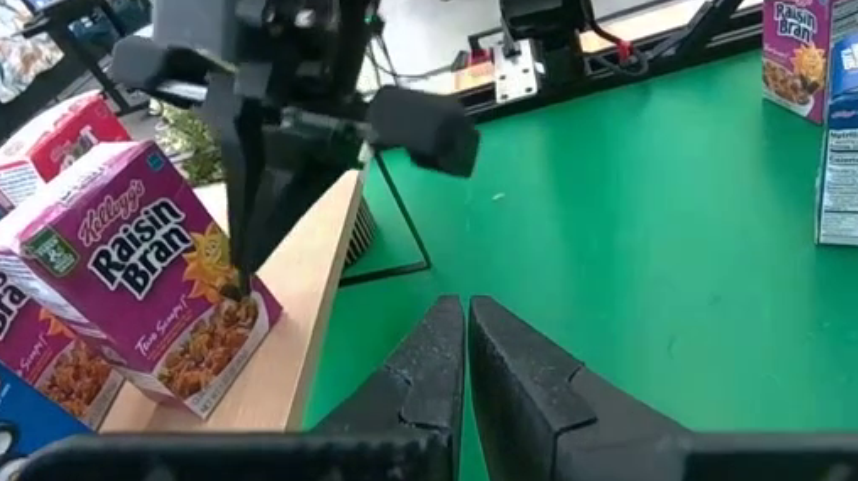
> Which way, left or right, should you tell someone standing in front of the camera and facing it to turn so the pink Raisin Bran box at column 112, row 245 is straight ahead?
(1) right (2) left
1
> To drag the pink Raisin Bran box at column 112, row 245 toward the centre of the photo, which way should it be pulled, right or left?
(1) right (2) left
1
